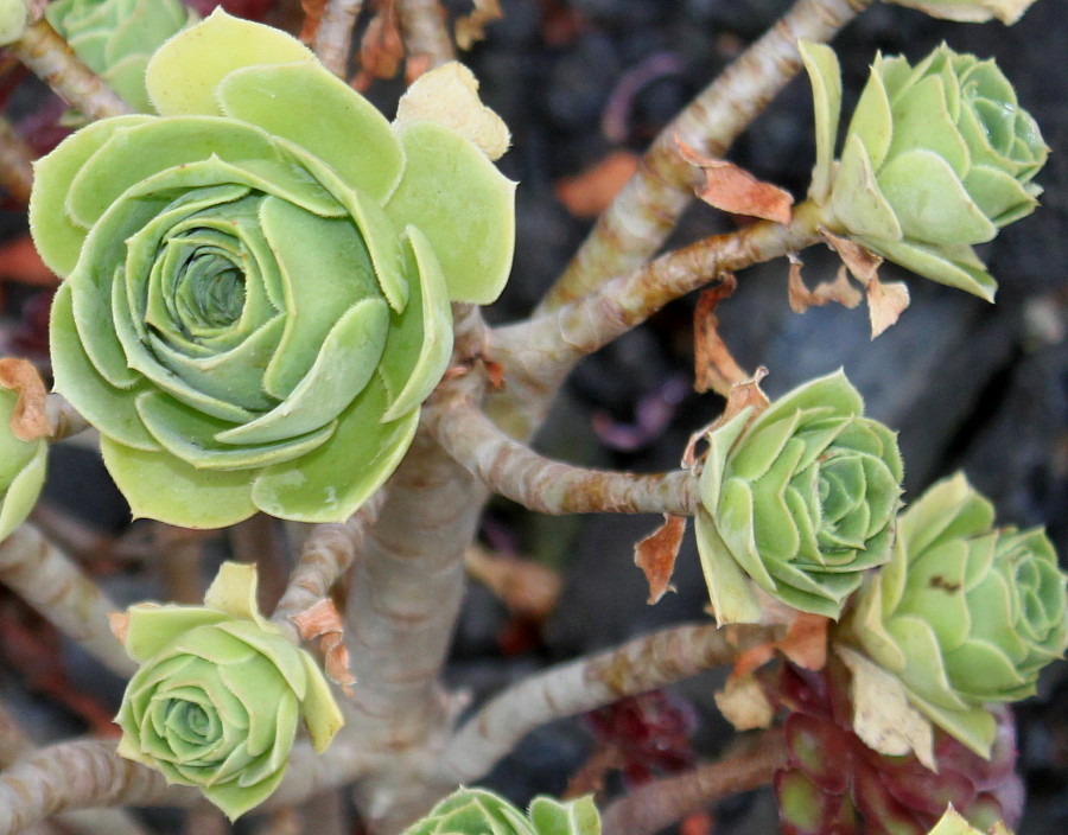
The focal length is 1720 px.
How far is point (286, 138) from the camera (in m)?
0.375
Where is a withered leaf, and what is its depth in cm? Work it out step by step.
Pixel: (712, 343)
Opposite edges: (716, 391), (720, 276)
Span in pixels = √((720 − 716)² + (391 − 276)²) = 115 px
Actual span ≈ 3.0 cm
Distance = focal length × actual span ÷ span in pixels = 1720 × 3.0 ÷ 115 = 44.9 cm
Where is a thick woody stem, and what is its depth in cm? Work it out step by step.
Pixel: (585, 692)
Opposite edges: (443, 756), (773, 628)
Span in pixels = √((773 − 443)² + (756 − 628)²) = 354 px
Actual span ≈ 10.8 cm
Distance = focal length × actual span ÷ span in pixels = 1720 × 10.8 ÷ 354 = 52.5 cm
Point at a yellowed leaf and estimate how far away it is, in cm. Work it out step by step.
Pixel: (885, 712)
Opposite edges: (838, 645), (932, 770)
Span in pixels = √((932 − 838)² + (770 − 645)²) = 156 px
Actual span ≈ 4.2 cm
Distance = focal length × actual span ÷ span in pixels = 1720 × 4.2 ÷ 156 = 46.3 cm
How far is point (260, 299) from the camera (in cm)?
36.3
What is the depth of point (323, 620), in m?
0.385
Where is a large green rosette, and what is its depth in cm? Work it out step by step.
Pixel: (261, 279)
Opposite edges: (208, 524), (307, 51)
Span in pixels = √((307 − 208)² + (524 − 51)²) = 483 px
Actual span ≈ 10.5 cm
Distance = focal length × actual span ÷ span in pixels = 1720 × 10.5 ÷ 483 = 37.4 cm
